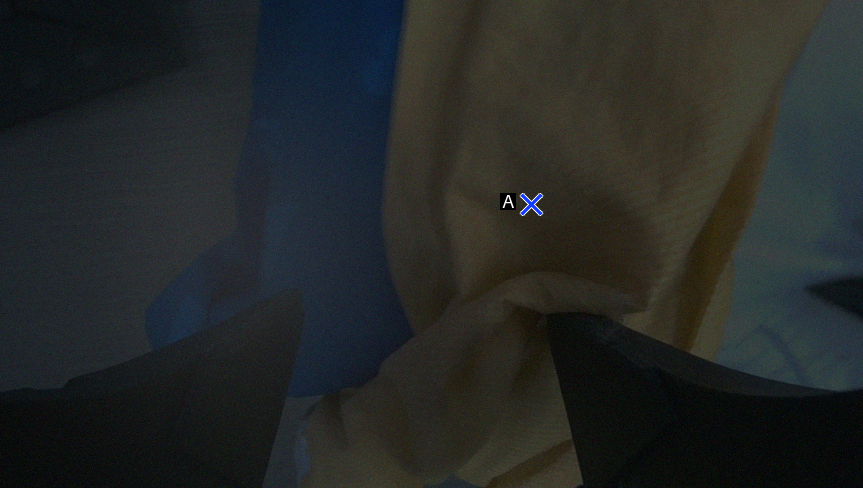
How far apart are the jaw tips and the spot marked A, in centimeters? 4.9
